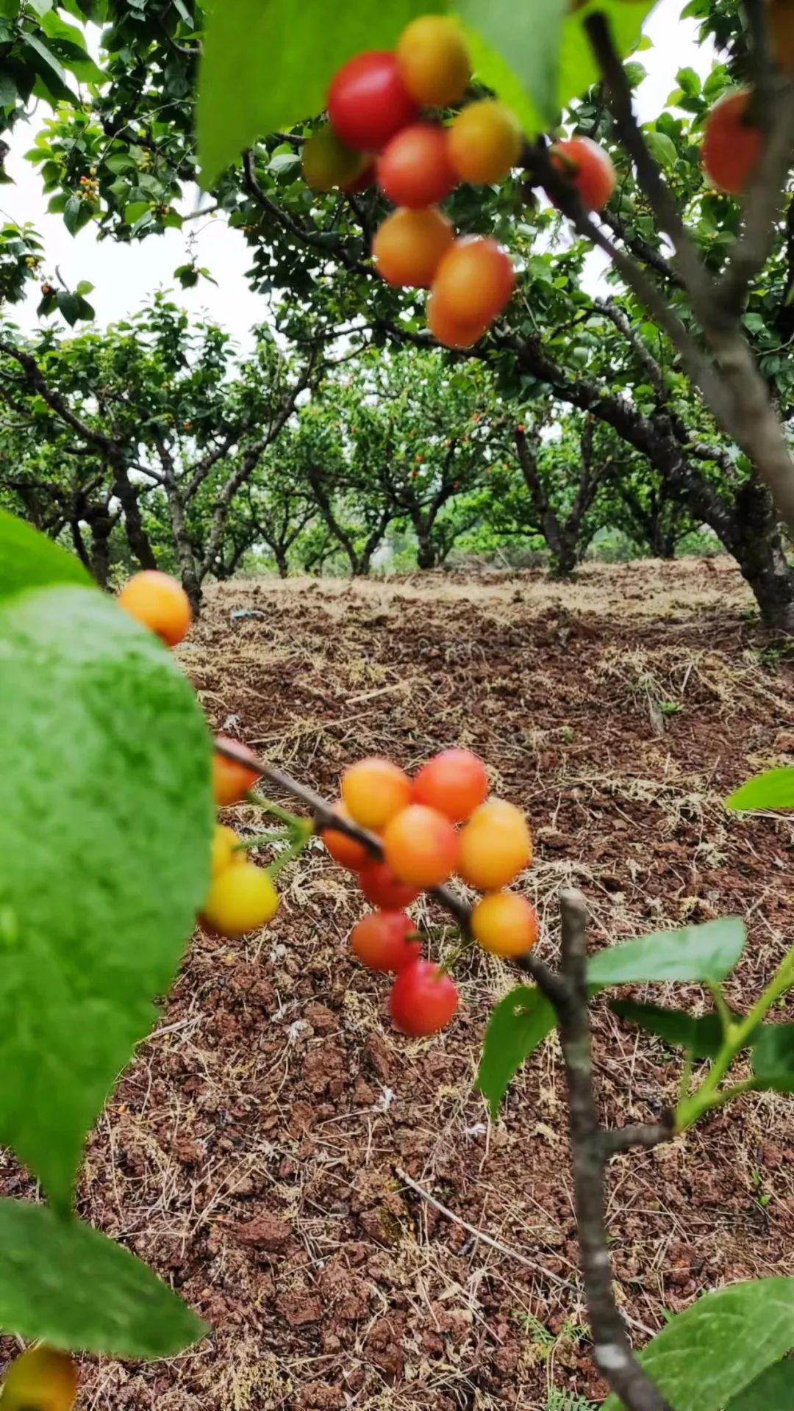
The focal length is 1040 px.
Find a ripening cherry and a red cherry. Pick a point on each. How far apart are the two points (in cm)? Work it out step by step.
Ripening cherry: pixel (731, 142), depth ≈ 22.6 cm
Red cherry: pixel (369, 101), depth ≈ 20.6 cm
Gap in the image plane ≈ 7.8 cm
Depth gap = 22.6 − 20.6 = 2.0 cm
Total distance = √(gap in the image plane² + depth gap²) = √(7.8² + 2.0²) = 8.1 cm
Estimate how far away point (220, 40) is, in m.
0.20
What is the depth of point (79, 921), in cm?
14.9
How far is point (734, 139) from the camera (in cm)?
22.6
